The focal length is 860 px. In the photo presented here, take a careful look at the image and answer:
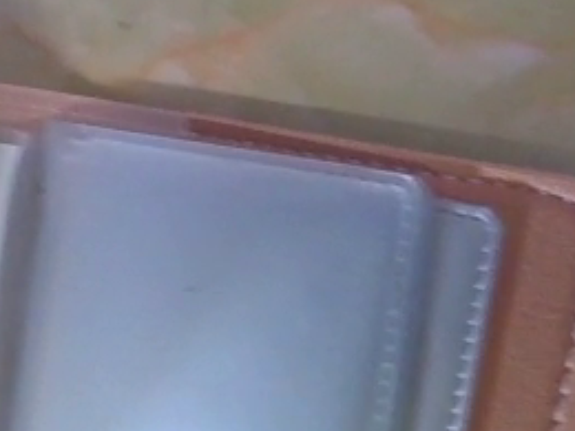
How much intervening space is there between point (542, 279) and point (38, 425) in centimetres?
7.7

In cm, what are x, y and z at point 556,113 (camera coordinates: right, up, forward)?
(3.1, 1.2, 10.2)

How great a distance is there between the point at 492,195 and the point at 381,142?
1.6cm

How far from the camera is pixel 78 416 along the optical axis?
125 mm

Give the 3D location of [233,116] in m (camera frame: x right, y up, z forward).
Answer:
(-0.008, 0.014, 0.122)

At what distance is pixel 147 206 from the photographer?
0.396 feet

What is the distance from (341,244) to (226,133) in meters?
0.025

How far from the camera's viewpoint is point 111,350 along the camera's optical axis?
123mm

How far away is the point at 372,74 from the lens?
11.2cm

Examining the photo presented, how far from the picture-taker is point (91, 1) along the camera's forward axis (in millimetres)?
133

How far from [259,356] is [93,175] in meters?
0.037

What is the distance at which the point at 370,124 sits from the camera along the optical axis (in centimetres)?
11.2

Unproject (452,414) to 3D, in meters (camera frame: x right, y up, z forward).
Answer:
(0.020, -0.024, 0.107)

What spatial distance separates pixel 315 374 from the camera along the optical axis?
0.361 ft

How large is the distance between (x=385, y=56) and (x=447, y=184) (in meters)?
0.019

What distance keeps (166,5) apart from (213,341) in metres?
0.050

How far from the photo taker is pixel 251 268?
113 millimetres

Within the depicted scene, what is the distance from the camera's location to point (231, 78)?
122 mm
